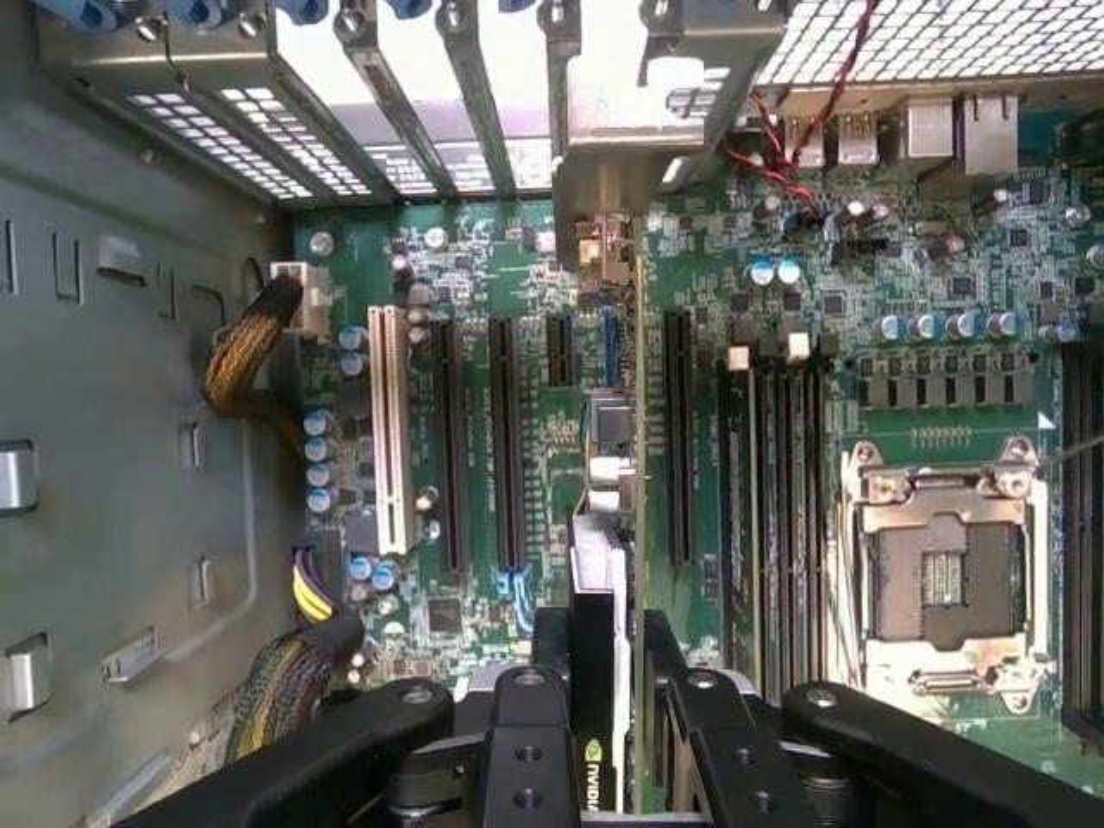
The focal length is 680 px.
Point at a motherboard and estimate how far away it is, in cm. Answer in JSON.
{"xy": [837, 366], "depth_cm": 24.2}
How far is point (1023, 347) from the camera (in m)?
0.241
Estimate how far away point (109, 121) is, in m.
0.156
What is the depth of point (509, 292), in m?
0.242
